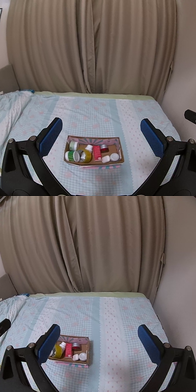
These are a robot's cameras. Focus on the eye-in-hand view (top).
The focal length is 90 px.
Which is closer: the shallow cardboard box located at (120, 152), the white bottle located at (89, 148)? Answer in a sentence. Looking at the shallow cardboard box located at (120, 152) and the white bottle located at (89, 148), the camera sits closer to the shallow cardboard box.
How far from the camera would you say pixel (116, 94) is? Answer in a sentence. Pixel (116, 94) is at a depth of 108.0 cm.
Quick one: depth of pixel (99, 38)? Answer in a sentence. Relative to the camera, pixel (99, 38) sits at a depth of 75.0 cm.
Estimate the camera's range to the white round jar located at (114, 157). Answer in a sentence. By my estimate, the white round jar located at (114, 157) is 45.4 cm from the camera.
